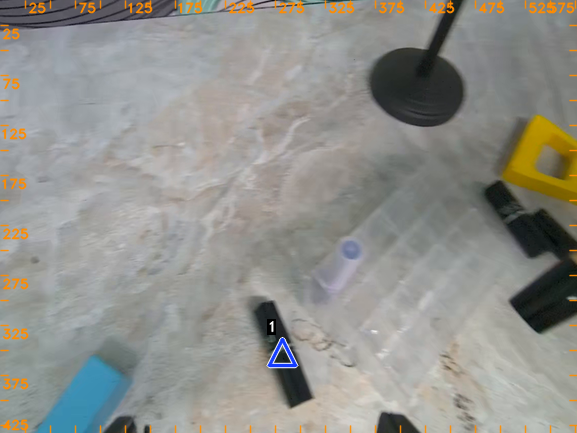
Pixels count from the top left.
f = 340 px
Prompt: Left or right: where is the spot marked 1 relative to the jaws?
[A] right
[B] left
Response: [A]

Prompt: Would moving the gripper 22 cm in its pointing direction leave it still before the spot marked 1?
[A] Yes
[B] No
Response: [B]

